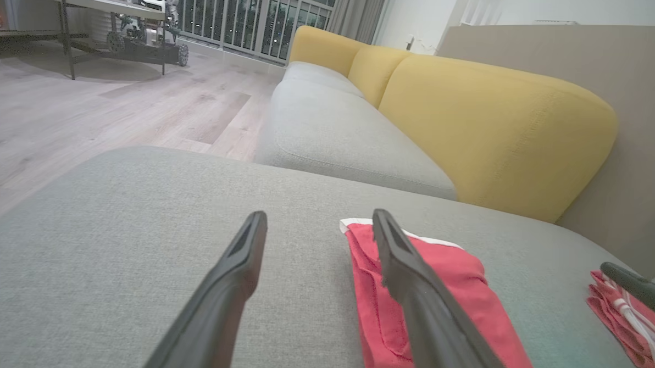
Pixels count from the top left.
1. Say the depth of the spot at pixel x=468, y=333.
5.8 cm
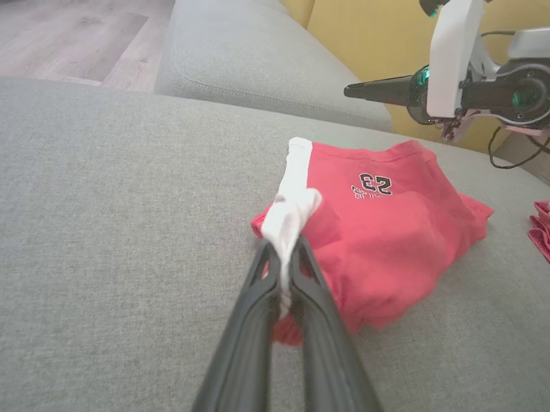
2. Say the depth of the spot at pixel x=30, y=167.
21.7 cm
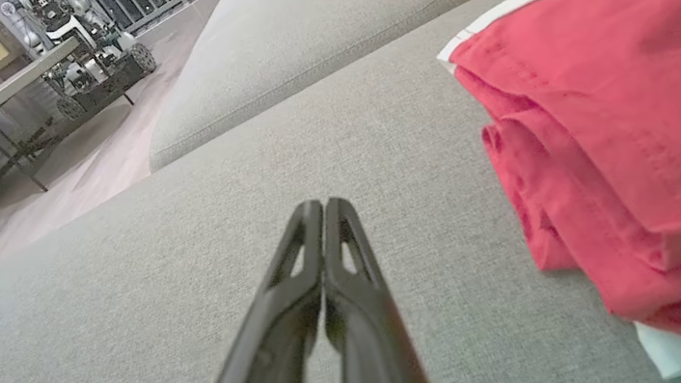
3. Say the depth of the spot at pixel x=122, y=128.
233.5 cm
